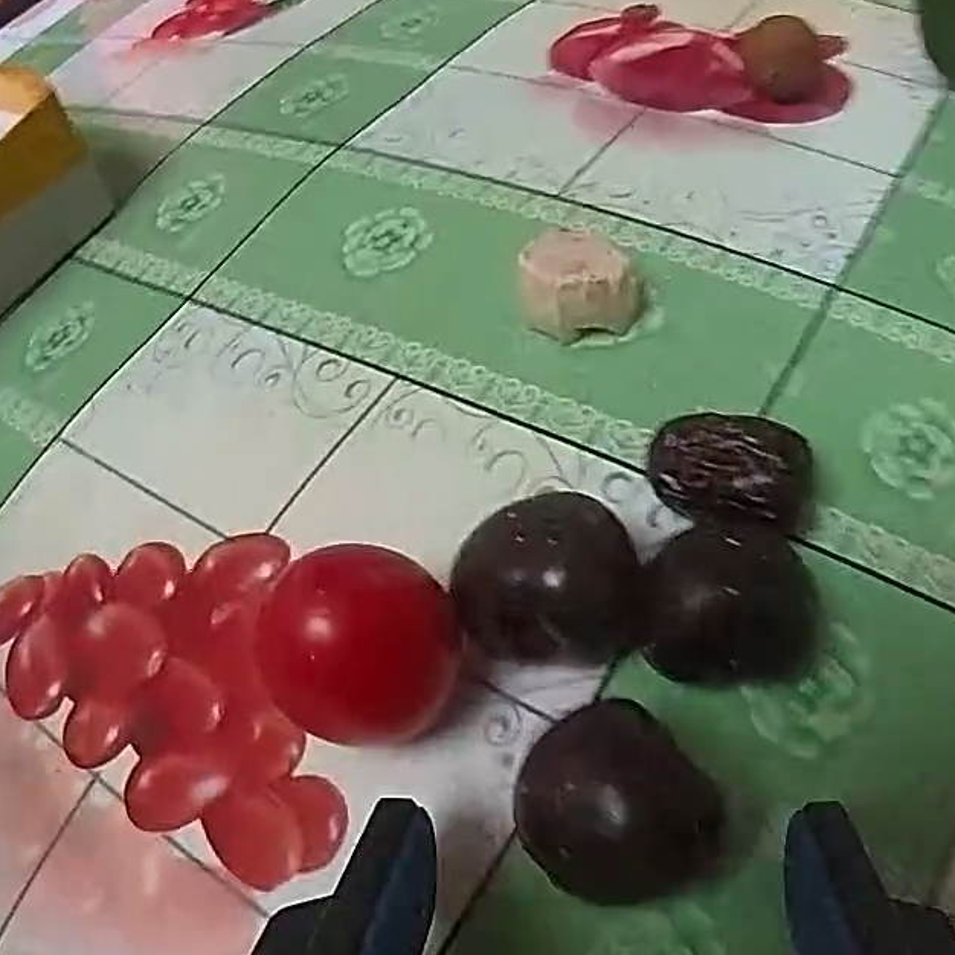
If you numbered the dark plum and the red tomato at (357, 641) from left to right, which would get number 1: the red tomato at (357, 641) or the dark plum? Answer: the red tomato
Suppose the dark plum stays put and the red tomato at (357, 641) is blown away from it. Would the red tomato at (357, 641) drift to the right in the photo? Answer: no
